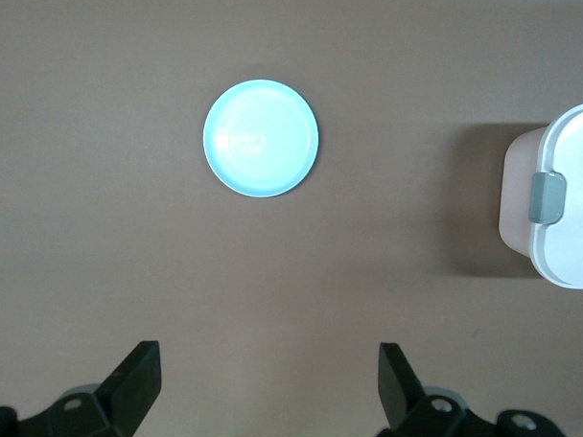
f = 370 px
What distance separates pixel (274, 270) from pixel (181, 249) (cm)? 16.4 centimeters.
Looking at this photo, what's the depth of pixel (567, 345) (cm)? 64.8 centimeters.
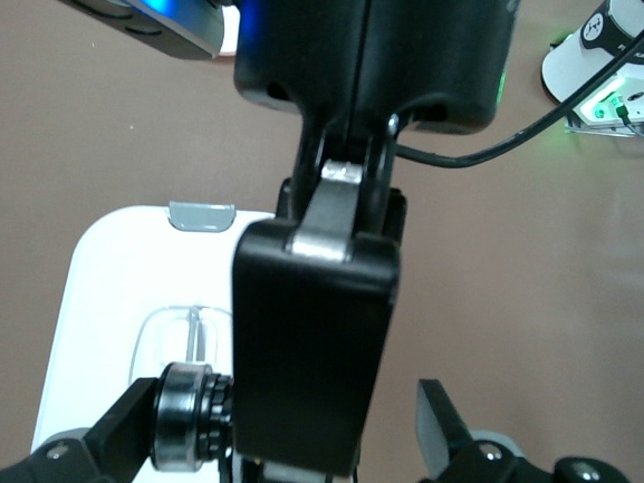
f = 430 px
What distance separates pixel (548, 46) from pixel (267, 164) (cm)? 57.4 centimeters.
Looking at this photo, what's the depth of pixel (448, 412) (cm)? 12.7 centimeters.
